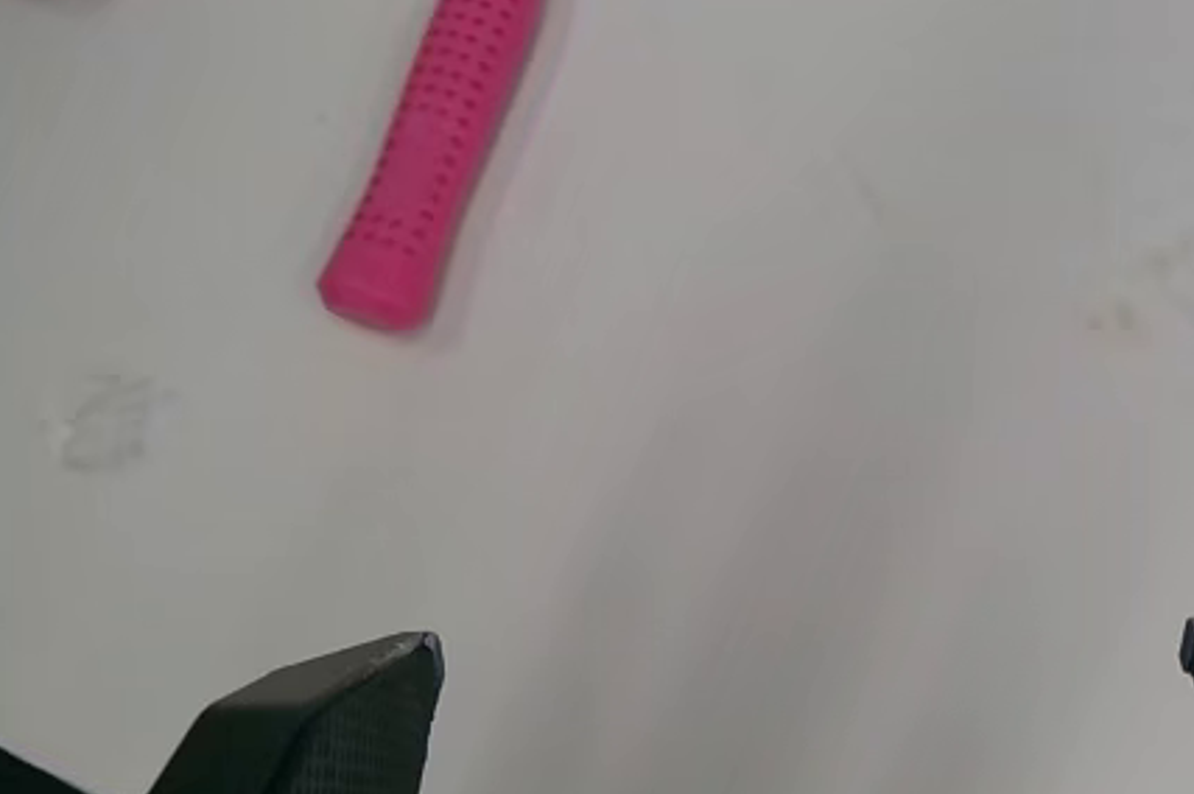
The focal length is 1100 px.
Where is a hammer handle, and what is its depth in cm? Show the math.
Location: (437, 135)
Edge pixels: (399, 100), (492, 139)
Apparent size = sqrt((492 - 399)^2 + (139 - 100)^2) = 101 px
Physical size ≈ 2.2 cm
Distance from the camera = focal length * physical size / apparent size = 1100 * 2.2 / 101 = 24.0 cm
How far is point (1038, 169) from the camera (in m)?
0.26
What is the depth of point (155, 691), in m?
0.23
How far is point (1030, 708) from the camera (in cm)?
23.0
